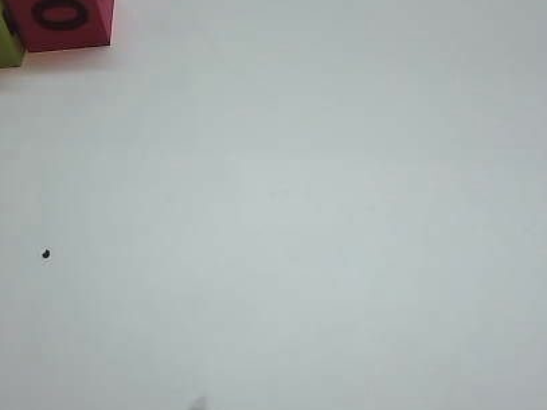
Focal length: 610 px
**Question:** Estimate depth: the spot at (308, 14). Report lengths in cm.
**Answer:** 38.9 centimeters

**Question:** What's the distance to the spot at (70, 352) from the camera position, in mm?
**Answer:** 253 millimeters

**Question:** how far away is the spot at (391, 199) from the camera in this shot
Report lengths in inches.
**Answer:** 11.7 inches

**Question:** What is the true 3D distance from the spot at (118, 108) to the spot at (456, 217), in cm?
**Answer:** 19.0 centimeters

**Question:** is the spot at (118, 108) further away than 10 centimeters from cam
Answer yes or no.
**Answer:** yes

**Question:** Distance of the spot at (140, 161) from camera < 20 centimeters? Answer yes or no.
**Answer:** no

